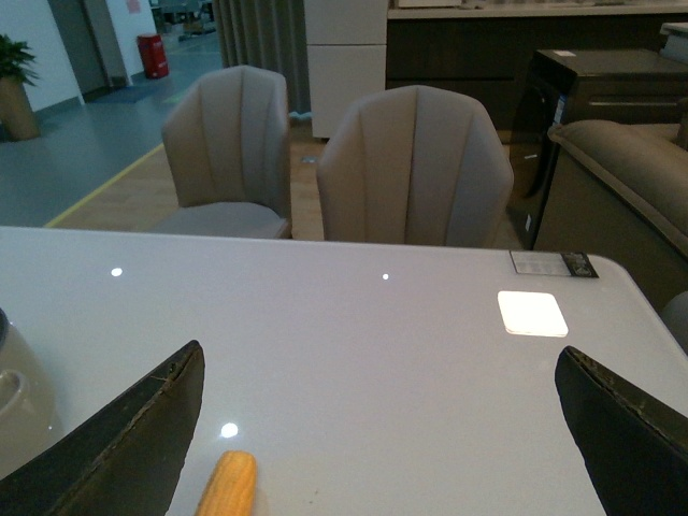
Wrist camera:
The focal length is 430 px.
Input: For this image, is the camera closer to pixel (327, 484) or not, when compared with pixel (372, 397)?
Output: Yes
Input: what is distance of pixel (58, 344) to the camera
Measure in meters.
Output: 0.604 m.
Input: Guess how far pixel (281, 215) is from the lens. Measure in meters.
Output: Maybe 1.432 m.
Input: From the camera, how far is pixel (74, 439) (meters)?
Output: It's about 0.068 m away.
Input: Would you say pixel (280, 132) lies more than 0.9 m from where the camera is?
Output: Yes
Input: So how far away from us is pixel (142, 457) in this picture (meters)?
Output: That's 0.074 m.
